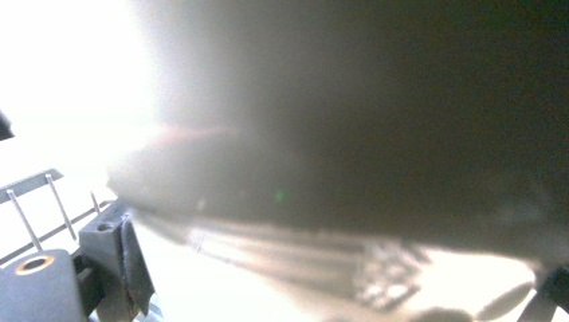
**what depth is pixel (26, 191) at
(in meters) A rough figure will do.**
About 0.17 meters from the camera.

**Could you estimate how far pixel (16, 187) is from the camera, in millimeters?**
That's 163 millimeters.

